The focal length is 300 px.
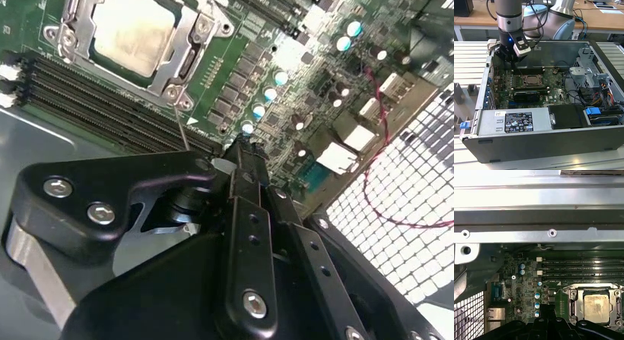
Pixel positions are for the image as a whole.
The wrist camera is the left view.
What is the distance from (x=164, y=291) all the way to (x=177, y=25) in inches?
6.30

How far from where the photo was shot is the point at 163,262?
0.07 meters

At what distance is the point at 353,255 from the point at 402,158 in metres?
0.09

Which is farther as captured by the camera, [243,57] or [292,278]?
[243,57]

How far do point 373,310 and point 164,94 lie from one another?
0.17 meters

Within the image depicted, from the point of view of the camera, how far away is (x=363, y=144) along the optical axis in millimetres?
193

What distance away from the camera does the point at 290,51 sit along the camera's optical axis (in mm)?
190

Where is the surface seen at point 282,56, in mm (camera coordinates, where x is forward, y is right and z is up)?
(191, 35, 72)

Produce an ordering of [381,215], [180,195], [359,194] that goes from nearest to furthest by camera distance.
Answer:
1. [180,195]
2. [381,215]
3. [359,194]

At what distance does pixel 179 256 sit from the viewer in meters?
0.07

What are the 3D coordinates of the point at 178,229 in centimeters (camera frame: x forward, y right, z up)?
(10.9, -1.8, -2.2)

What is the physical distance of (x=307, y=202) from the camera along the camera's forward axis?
232 mm

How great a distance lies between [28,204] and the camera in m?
0.06

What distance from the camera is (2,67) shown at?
18.1 centimetres

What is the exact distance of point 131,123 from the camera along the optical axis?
0.709 ft

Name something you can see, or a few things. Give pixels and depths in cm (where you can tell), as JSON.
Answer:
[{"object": "thin wire lever", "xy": [180, 124]}, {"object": "silver cpu cover", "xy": [189, 63], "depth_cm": 19.0}]

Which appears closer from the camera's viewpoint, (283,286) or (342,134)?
(283,286)

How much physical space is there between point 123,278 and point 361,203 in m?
0.16
